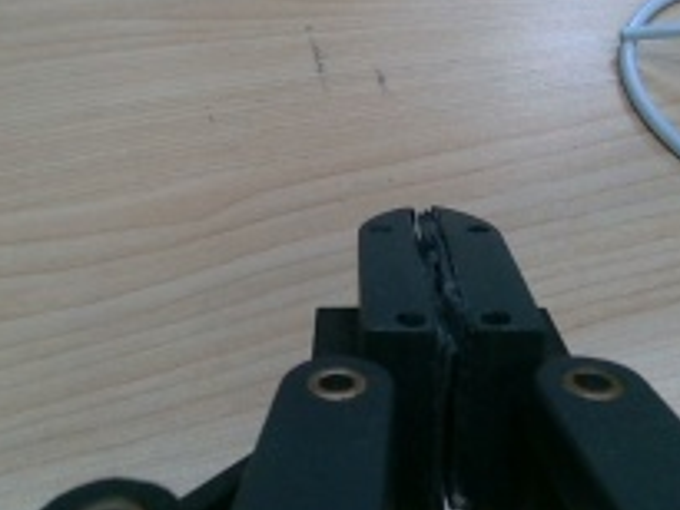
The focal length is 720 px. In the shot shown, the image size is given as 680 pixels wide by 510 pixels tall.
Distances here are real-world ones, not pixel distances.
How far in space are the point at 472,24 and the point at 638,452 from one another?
24.9 cm

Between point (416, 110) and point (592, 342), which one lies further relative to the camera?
point (416, 110)

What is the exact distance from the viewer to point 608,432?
66mm

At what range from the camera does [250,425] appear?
7.32 inches

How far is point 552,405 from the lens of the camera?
0.230 ft

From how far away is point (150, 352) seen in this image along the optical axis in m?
0.198

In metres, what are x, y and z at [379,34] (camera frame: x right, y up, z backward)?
(0.016, 0.087, -0.282)

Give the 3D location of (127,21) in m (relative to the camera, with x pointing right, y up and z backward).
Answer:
(-0.086, 0.095, -0.288)

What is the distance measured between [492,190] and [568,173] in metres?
0.027

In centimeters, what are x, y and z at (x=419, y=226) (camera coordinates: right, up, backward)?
(1.3, 0.5, -11.5)

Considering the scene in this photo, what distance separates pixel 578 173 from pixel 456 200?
4.3cm

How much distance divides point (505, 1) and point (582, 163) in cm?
9.4

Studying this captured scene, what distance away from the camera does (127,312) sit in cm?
20.6

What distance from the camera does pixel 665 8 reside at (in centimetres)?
28.8

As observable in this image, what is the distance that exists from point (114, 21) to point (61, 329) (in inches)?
5.66

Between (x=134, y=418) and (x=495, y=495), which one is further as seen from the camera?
(x=134, y=418)

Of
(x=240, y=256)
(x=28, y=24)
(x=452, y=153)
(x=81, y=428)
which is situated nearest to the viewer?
(x=81, y=428)

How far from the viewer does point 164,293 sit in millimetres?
210

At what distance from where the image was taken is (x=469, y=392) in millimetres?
80

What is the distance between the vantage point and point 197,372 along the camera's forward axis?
19.5 centimetres

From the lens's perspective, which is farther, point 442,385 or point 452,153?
point 452,153

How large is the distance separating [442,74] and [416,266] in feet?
0.616

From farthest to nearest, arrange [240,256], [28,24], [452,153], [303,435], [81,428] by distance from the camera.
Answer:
[28,24]
[452,153]
[240,256]
[81,428]
[303,435]
